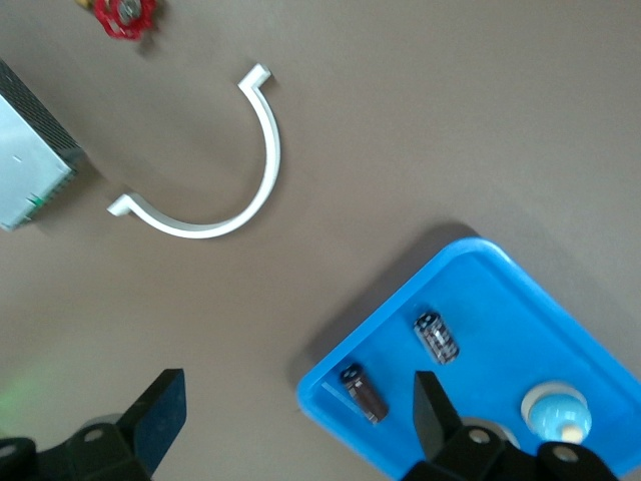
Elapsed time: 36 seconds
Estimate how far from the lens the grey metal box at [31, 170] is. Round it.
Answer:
approx. 14 in
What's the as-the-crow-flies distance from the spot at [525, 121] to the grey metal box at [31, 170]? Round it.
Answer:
approx. 17 in
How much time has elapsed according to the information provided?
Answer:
The elapsed time is 36 seconds.
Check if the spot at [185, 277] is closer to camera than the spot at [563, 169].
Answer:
no
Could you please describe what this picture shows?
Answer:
A camera view past two black gripper fingers shows a greyish-brown surface with a blue tray holding several small items, a curved white piece, a metal box and part of a red valve handle.
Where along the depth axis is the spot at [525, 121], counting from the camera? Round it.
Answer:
approx. 13 in
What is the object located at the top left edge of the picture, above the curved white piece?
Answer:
It is a red valve handle, only partly in view.
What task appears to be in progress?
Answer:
Sorting objects into a container.
